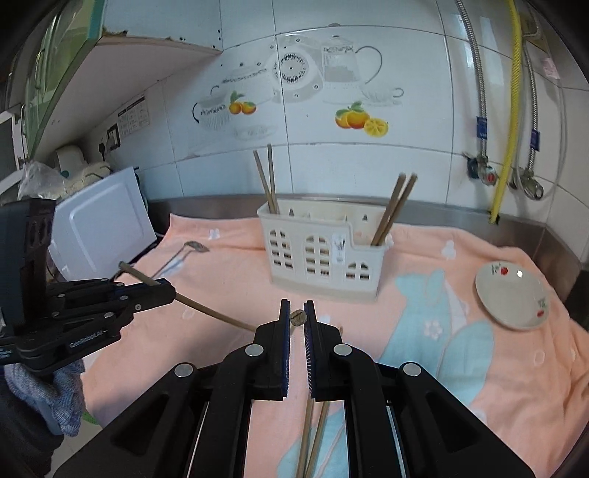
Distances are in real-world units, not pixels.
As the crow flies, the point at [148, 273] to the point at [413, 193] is 24 inches.
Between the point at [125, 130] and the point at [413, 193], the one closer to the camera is the point at [413, 193].
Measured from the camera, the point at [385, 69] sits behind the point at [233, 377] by 9 inches.
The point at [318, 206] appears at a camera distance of 14 inches.
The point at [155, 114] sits 18 inches from the camera.
